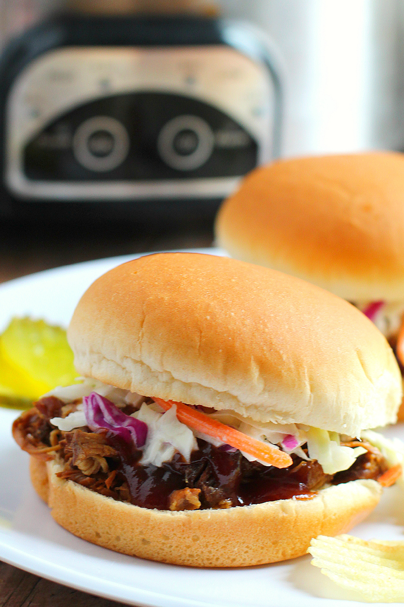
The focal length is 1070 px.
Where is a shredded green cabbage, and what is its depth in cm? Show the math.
Position in the image: (331, 451)
Edges: (306, 436), (352, 463)
Size in the image = √((352 − 306)² + (463 − 436)²) = 53 px
Real size ≈ 1.6 cm
Depth = focal length × real size / size in the image = 1070 × 1.6 / 53 = 32.3 cm
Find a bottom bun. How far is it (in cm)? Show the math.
Position in the image: (205, 525)
Edges: (54, 518), (360, 521)
Size in the image = √((360 − 54)² + (521 − 518)²) = 306 px
Real size ≈ 8.6 cm
Depth = focal length × real size / size in the image = 1070 × 8.6 / 306 = 30.1 cm
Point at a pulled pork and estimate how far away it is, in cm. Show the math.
Position in the image: (173, 475)
Edges: (22, 448), (376, 478)
Size in the image = √((376 − 22)² + (478 − 448)²) = 355 px
Real size ≈ 10.3 cm
Depth = focal length × real size / size in the image = 1070 × 10.3 / 355 = 31.0 cm
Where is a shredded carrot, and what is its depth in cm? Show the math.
Position in the image: (228, 434)
Edges: (153, 399), (290, 464)
Size in the image = √((290 − 153)² + (464 − 399)²) = 152 px
Real size ≈ 4.3 cm
Depth = focal length × real size / size in the image = 1070 × 4.3 / 152 = 30.3 cm
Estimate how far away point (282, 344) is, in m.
0.30
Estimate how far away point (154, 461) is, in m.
0.31
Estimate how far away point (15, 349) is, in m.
0.42
